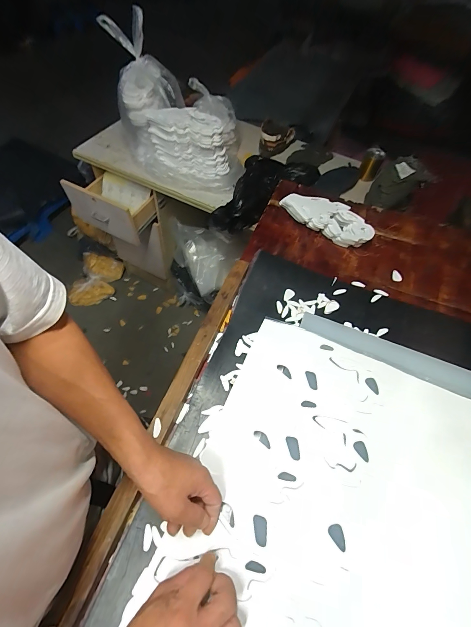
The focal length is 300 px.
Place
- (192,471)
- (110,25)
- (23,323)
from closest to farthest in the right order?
1. (23,323)
2. (192,471)
3. (110,25)

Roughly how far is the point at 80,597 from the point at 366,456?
42.2cm

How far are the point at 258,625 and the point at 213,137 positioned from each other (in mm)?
1043

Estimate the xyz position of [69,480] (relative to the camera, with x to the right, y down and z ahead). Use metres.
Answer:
(-0.179, 0.180, 0.328)

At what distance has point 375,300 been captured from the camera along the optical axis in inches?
26.52

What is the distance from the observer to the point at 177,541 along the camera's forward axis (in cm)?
41.5

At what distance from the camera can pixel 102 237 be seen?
1.67 m

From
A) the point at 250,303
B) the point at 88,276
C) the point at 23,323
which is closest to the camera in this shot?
the point at 23,323

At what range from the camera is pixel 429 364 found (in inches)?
21.99

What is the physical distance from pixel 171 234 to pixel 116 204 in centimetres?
32.9

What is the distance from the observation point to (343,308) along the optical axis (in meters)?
0.65

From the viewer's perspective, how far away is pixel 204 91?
105.0 cm

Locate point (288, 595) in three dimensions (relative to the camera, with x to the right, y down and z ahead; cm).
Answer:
(6.6, 34.7, 37.3)

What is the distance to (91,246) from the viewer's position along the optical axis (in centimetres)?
173.0

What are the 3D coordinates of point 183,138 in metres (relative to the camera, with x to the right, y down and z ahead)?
(-0.160, -0.538, 0.933)

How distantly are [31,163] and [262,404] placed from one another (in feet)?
7.09

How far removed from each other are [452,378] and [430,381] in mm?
42

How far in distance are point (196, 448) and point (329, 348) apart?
0.29 m

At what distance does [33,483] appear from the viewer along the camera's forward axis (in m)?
0.28

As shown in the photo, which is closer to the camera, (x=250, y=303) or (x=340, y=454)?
(x=340, y=454)

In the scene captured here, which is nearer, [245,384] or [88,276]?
[245,384]

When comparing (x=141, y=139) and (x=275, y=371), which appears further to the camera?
(x=141, y=139)

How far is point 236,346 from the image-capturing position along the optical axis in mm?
588
